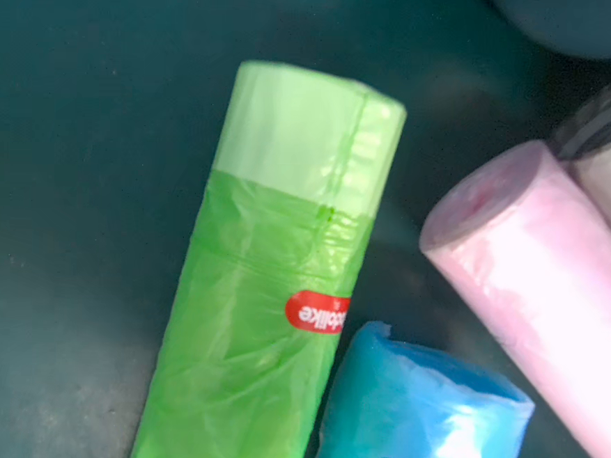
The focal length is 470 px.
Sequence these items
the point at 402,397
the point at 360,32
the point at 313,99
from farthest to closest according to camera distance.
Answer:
the point at 360,32 → the point at 402,397 → the point at 313,99

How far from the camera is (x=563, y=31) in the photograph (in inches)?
5.07

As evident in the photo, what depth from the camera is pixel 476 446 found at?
0.421 ft

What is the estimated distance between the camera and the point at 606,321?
13.3 cm

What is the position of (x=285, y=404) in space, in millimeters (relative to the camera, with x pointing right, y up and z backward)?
(-6, -37, -109)

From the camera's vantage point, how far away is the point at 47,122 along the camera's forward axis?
0.447 feet

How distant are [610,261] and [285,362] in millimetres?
84

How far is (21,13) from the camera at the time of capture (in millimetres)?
131

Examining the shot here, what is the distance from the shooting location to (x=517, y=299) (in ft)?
0.422

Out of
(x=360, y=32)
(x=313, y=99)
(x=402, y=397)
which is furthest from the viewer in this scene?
(x=360, y=32)

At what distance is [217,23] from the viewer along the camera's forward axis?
142 mm

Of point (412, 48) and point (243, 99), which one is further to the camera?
point (412, 48)

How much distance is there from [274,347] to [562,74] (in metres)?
0.125

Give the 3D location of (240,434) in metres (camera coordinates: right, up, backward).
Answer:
(-0.016, -0.044, -0.107)

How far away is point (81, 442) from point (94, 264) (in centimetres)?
5.7

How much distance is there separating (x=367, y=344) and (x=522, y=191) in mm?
55

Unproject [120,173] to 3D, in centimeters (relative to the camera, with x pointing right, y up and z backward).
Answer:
(-6.1, 1.6, -14.2)

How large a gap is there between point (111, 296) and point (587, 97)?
6.44 inches

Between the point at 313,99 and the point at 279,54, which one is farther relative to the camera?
the point at 279,54

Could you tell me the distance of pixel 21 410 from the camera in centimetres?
14.4

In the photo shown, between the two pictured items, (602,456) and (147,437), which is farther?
(602,456)

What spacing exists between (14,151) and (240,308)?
9.3 cm

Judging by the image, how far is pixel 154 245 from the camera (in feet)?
0.481
